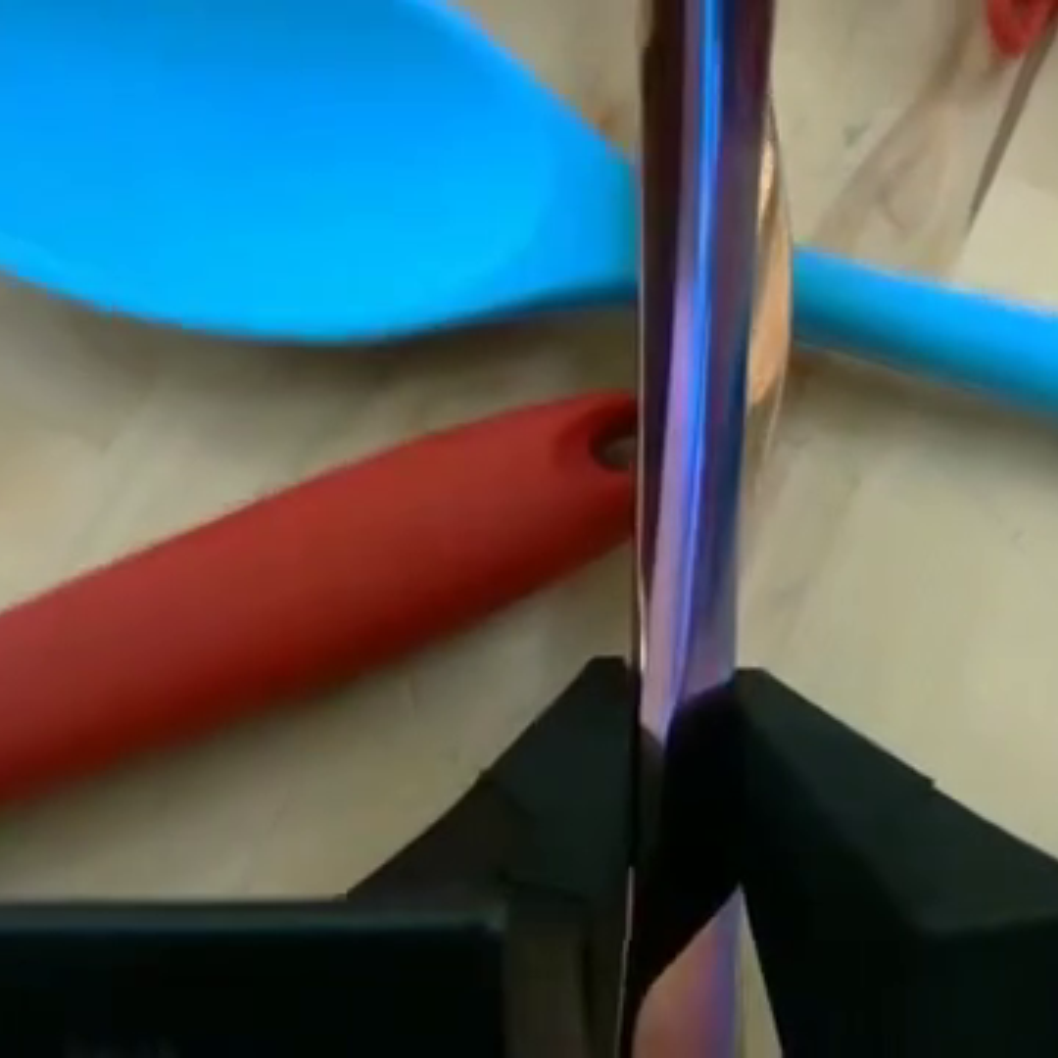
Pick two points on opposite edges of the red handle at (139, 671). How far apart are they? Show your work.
Real size ≈ 2.1 cm
Opposite edges: (97, 570), (169, 741)
Size in pixels = √((169 - 97)² + (741 - 570)²) = 186 px
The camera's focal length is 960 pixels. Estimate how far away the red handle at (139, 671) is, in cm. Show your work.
Distance from the camera = focal length × real size / size in pixels = 960 × 2.1 / 186 = 10.8 cm
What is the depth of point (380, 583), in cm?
11.0
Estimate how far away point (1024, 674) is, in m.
0.136
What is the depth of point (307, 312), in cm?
11.7
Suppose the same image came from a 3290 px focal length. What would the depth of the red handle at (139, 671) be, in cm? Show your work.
Distance from the camera = focal length × real size / size in pixels = 3290 × 2.1 / 186 = 37.1 cm
